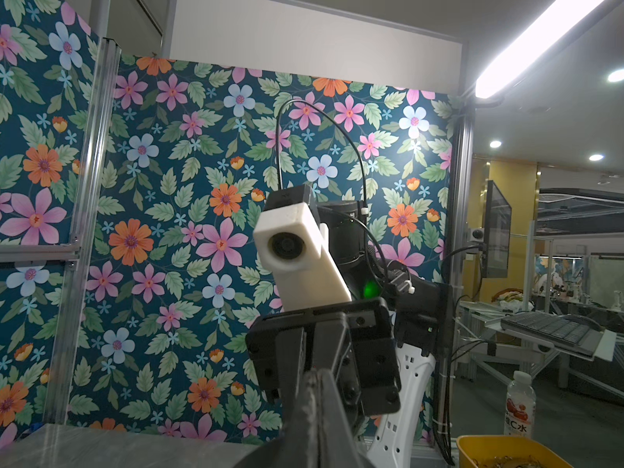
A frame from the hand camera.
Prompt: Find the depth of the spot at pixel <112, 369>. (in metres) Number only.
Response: 0.724

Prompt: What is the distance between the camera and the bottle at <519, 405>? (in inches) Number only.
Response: 27.8

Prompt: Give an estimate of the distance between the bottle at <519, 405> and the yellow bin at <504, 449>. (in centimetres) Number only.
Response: 13.0

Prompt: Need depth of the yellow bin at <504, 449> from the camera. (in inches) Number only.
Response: 25.3

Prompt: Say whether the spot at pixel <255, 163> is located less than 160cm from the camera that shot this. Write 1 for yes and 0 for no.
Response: 1

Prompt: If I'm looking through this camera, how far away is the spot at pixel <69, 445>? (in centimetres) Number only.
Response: 59.4

